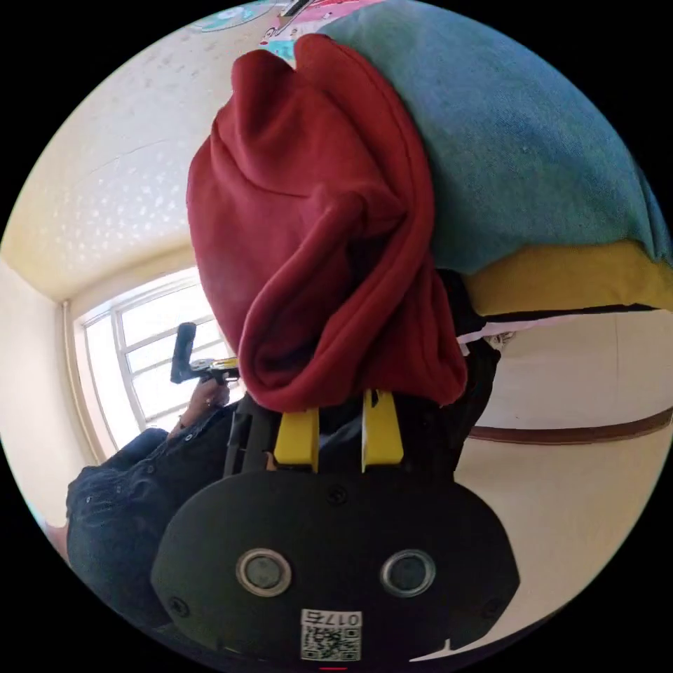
[request] How far away does the spot at (209, 324) sit from the point where this was shot?
[reply] 5.7 feet
